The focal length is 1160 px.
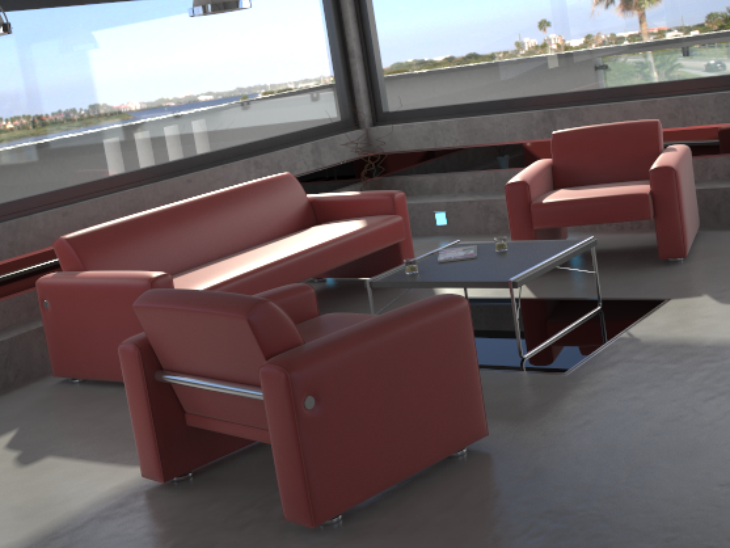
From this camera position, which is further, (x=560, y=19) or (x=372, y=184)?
(x=372, y=184)

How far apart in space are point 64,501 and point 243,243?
10.6ft

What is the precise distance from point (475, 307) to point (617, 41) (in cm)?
315

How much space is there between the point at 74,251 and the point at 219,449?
7.63 ft

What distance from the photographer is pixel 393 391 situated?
4597 mm

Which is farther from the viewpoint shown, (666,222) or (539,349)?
(666,222)

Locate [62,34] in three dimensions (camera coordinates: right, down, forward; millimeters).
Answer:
(-2154, -1700, 8153)

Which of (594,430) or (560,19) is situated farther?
(560,19)

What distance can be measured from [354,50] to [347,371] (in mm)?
6712

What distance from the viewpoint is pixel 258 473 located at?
512 cm

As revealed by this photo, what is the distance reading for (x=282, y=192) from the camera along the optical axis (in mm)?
8598

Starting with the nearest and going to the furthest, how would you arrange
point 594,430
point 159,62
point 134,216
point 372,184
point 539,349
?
point 594,430 < point 539,349 < point 134,216 < point 159,62 < point 372,184

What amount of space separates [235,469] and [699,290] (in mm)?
3233

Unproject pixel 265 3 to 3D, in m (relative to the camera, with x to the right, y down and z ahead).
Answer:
(-0.86, -2.34, 9.90)

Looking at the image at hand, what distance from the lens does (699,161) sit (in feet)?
29.7

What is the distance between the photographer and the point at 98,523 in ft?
15.9

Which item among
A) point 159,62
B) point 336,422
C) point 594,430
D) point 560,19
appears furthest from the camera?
point 560,19

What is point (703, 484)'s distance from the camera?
14.2ft

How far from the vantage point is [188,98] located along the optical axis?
9.16 m

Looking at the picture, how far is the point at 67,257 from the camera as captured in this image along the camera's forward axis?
711cm

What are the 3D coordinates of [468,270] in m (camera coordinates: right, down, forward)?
(0.58, -0.02, 6.53)

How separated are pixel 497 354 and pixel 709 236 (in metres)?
2.84

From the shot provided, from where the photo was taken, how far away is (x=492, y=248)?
7054 millimetres
